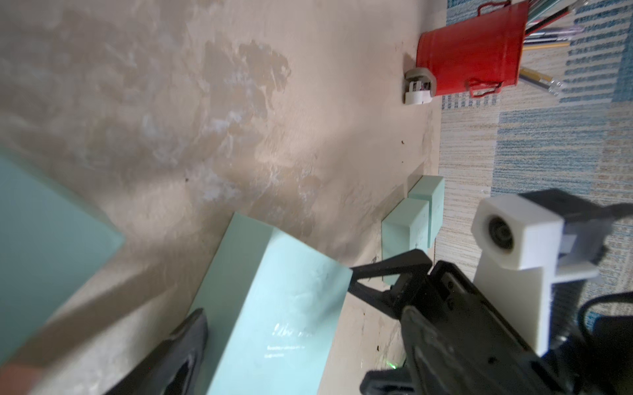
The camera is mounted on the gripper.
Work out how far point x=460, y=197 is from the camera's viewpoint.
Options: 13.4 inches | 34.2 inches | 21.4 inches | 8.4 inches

21.4 inches

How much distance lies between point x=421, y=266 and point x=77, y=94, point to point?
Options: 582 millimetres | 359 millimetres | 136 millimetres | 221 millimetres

221 millimetres

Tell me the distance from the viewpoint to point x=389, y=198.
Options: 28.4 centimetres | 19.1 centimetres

28.4 centimetres

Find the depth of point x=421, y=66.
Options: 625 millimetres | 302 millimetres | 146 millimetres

302 millimetres

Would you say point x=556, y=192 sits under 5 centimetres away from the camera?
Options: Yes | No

No

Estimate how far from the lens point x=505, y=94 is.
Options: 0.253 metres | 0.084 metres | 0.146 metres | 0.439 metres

0.439 metres

